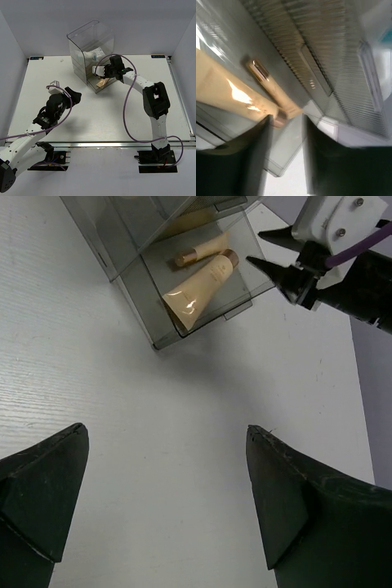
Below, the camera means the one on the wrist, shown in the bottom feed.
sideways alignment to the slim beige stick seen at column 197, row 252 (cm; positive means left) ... -3.1
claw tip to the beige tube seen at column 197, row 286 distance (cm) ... 31.1
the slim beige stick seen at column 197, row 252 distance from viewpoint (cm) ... 43.3
